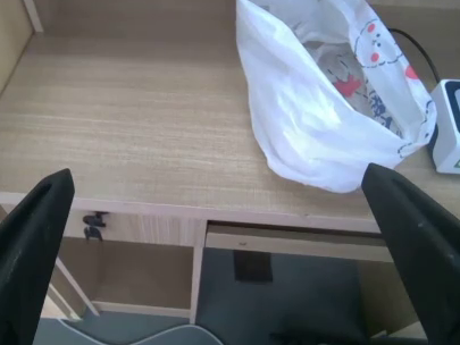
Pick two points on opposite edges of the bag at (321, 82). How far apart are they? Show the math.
Real size ~ 19.4 cm
Edge pixels: (249, 96), (410, 67)
Size in the image = sqrt((410 - 249)**2 + (96 - 67)**2) = 164 px
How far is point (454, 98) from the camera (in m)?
0.47
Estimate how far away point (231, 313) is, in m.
1.09
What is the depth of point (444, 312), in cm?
9.1
